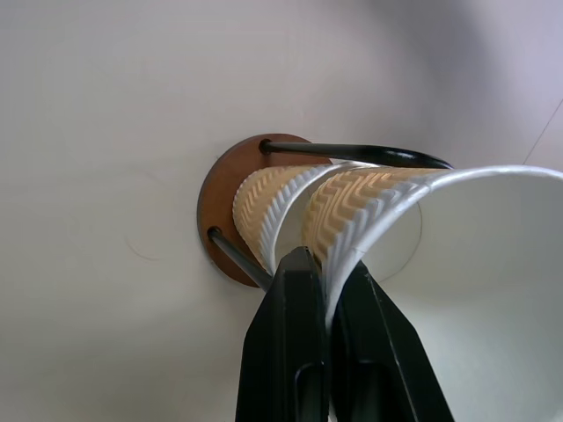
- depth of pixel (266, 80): 9.2 inches.
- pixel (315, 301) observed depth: 2.6 inches.
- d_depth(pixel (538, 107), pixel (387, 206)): 12.4 inches.
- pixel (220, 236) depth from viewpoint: 8.6 inches.
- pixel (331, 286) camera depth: 2.8 inches.
